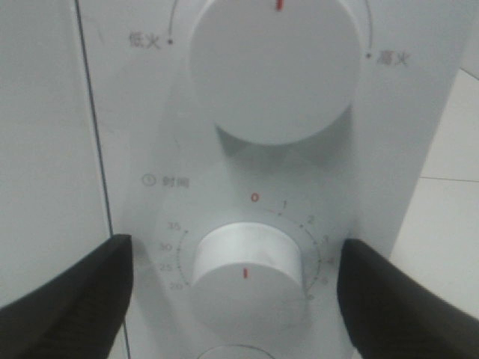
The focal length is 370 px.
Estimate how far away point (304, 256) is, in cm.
12.5
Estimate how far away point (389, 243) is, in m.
0.121
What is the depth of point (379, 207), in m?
0.114
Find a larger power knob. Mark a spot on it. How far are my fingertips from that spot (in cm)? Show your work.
Where the fingertips would meet: at (255, 291), depth ≈ 11.6 cm
Larger power knob: at (272, 67), depth ≈ 7.6 cm
Ahead = object depth − fingertip depth = 7.6 − 11.6 = -4.0 cm
Right of the fingertips ≈ 0.2 cm
Down from the fingertips ≈ -5.9 cm
Distance = √(ahead² + right² + down²) = √((-4.0)² + 0.2² + (-5.9)²) = 7.1 cm
